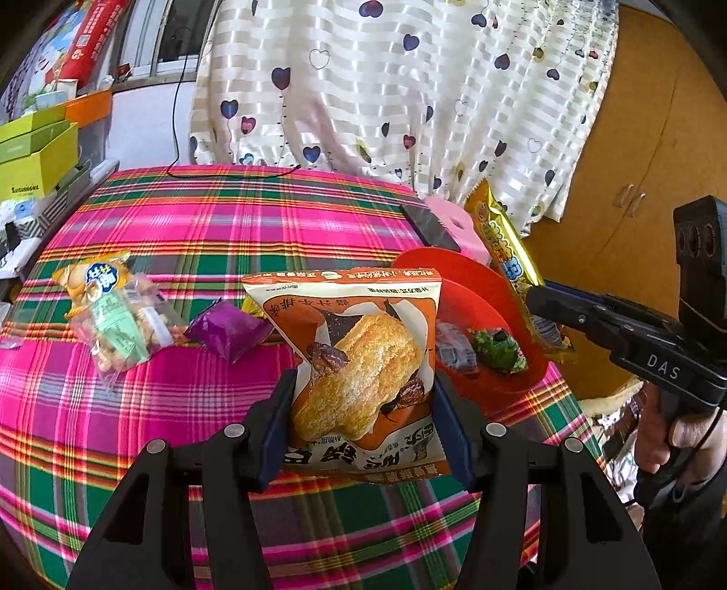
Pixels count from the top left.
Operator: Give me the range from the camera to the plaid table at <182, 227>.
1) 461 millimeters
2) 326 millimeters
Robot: 2
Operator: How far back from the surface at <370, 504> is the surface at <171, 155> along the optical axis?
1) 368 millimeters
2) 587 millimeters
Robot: 1
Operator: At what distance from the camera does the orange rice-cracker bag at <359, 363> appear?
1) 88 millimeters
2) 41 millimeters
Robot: 1
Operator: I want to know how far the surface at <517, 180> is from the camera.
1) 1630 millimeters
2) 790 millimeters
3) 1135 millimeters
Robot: 2
